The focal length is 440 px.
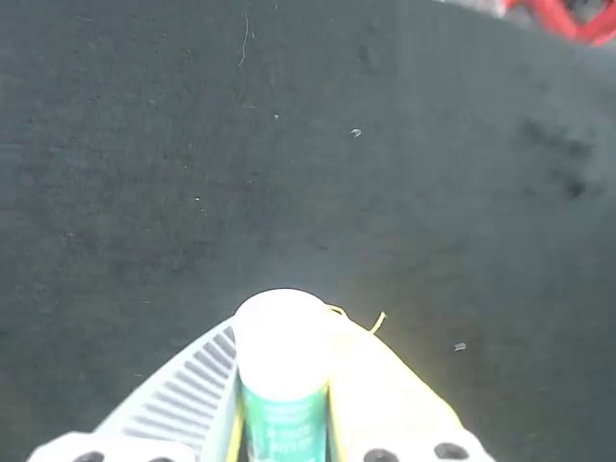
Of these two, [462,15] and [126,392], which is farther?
[462,15]

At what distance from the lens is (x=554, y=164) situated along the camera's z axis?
1.374 ft

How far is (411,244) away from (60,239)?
0.248m

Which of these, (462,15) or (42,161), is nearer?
(42,161)

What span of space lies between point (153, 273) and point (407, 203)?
0.201 meters

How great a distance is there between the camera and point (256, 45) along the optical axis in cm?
33.2

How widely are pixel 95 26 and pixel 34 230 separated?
14.2 cm

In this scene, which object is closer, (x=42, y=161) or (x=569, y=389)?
(x=42, y=161)

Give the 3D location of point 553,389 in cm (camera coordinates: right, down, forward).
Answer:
(21.5, 13.6, 36.9)

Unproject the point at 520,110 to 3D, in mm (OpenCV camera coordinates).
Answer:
(210, -110, 415)

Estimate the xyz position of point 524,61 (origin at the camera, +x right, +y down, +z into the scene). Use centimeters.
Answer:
(22.0, -16.1, 42.8)

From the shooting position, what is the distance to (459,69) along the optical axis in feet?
1.304

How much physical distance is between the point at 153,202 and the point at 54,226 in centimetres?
5.9

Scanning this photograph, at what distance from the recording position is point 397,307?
333 mm

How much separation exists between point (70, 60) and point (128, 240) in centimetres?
12.3

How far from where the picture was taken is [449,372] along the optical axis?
33.8 centimetres

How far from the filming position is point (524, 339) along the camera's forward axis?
36.8 cm

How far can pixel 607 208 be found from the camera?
0.435 meters

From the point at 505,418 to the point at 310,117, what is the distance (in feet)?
0.925

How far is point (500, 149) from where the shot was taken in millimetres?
398

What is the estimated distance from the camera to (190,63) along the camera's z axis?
0.312m
